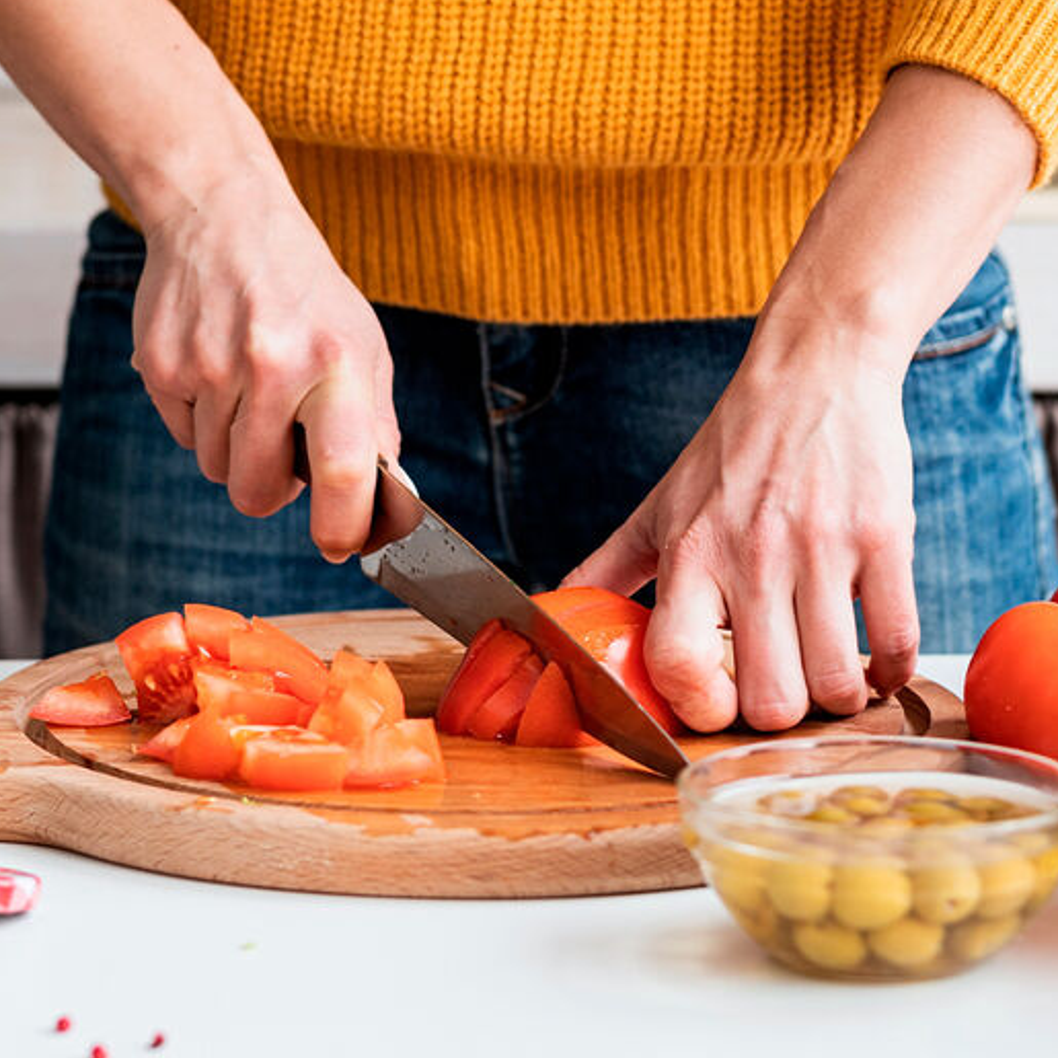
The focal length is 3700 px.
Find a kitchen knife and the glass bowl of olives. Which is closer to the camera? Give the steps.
Kitchen knife: pixel (498, 598), depth ≈ 136.4 cm
Glass bowl of olives: pixel (884, 849), depth ≈ 114.7 cm
Compare the depths: 114.7 < 136.4
Closer: glass bowl of olives
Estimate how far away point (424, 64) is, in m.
1.589
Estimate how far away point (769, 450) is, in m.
1.357
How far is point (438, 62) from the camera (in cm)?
158.9
